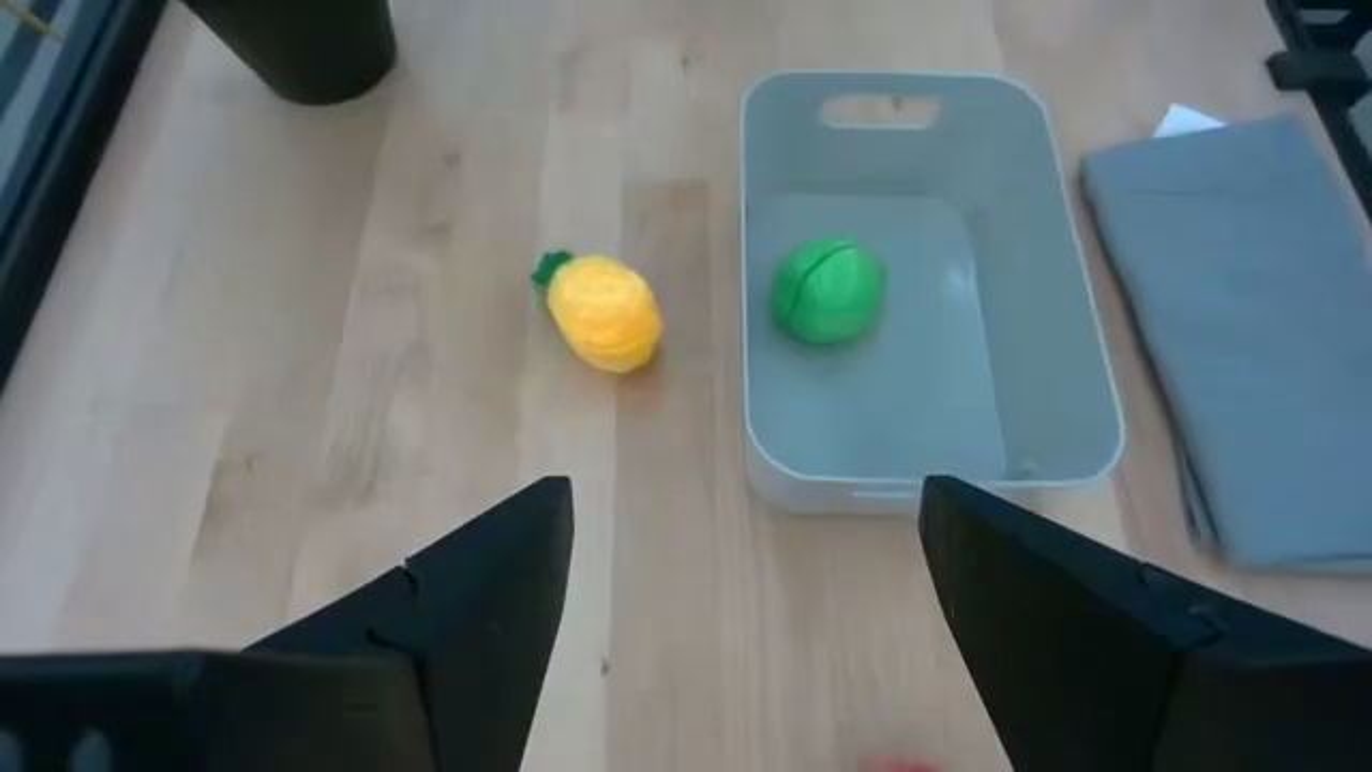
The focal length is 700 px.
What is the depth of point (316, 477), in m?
0.320
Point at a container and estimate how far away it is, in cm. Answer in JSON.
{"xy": [970, 393], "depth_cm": 34.1}
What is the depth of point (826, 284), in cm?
32.1
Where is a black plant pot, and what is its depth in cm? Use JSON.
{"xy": [316, 43], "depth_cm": 36.5}
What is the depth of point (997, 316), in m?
0.345
